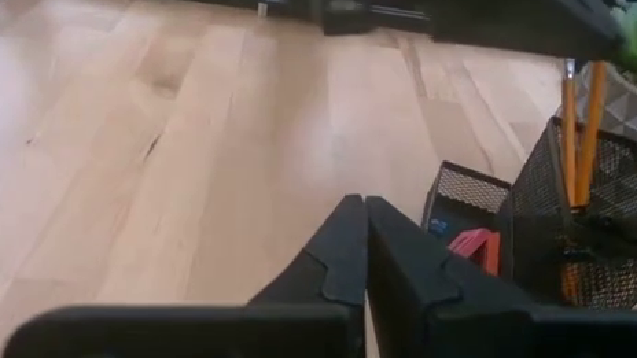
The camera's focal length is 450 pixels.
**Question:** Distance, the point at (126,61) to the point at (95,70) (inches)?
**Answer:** The point at (126,61) and the point at (95,70) sit about 1.3 inches from each other.

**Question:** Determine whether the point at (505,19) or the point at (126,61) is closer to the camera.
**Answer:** From the camera's viewpoint, the closer of the point at (505,19) and the point at (126,61) is the point at (505,19).

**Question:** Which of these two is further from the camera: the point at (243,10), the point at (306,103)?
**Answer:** Checking the point at (243,10) against the point at (306,103), the farther from the camera turns out to be the point at (243,10).

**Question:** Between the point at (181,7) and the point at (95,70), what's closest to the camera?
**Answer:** Of the point at (95,70) and the point at (181,7), the one nearer the lens is the point at (95,70).

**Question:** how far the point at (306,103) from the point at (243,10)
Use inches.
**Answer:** The vector from the point at (306,103) to the point at (243,10) has a length of 8.3 inches.

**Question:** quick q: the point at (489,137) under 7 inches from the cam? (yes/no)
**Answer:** no

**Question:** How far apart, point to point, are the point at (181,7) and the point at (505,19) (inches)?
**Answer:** The Euclidean distance from the point at (181,7) to the point at (505,19) measures 17.5 inches.

